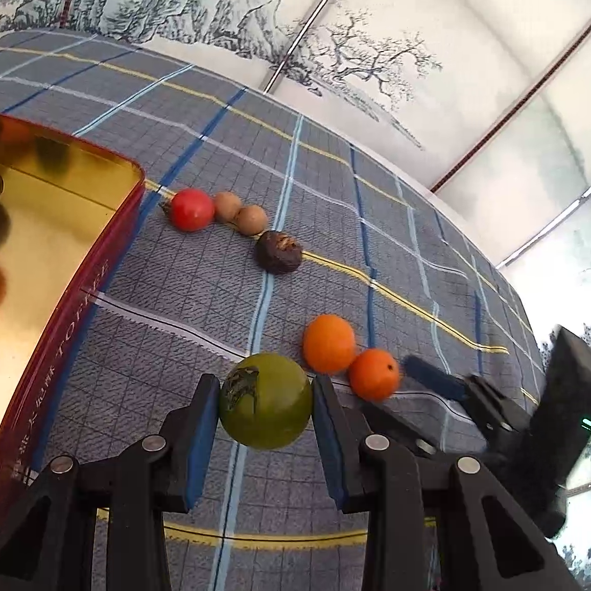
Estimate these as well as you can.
[request] What distance separates the red tomato from the camera?
[reply] Depth: 20.6cm.
[request] Nearer to camera: the grey plaid tablecloth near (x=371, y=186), or the round olive-green fruit near (x=266, y=401)?
[reply] The closer one is the round olive-green fruit.
[request] Before I do anything, I need to know how wide the dark brown fruit near (x=280, y=253) is.
[reply] Just about 3.8cm.
[request] the dark brown fruit near (x=280, y=253) vs the gold-lined red tin box, which is further away
[reply] The dark brown fruit lies farther out.
